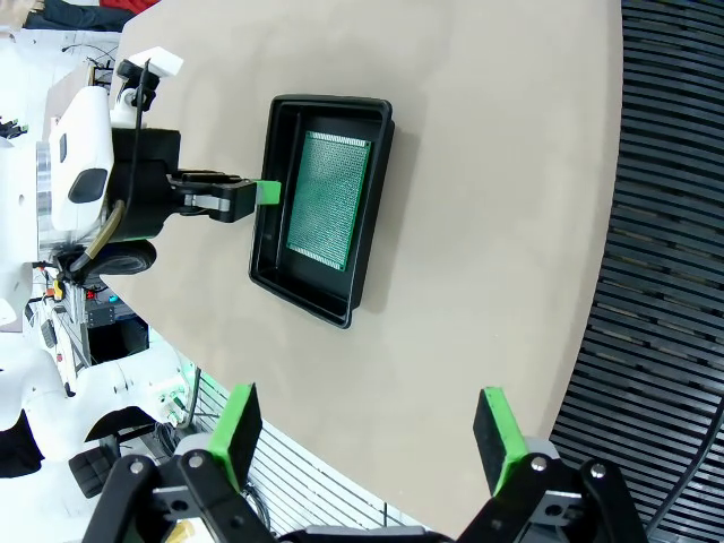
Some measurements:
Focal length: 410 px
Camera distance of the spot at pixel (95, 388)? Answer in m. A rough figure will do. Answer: approximately 0.72 m
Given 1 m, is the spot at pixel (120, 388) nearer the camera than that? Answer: yes
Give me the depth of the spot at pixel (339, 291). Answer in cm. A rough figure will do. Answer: approximately 38 cm
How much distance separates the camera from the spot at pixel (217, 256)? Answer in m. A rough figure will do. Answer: approximately 0.49 m
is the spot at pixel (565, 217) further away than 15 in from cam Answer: no
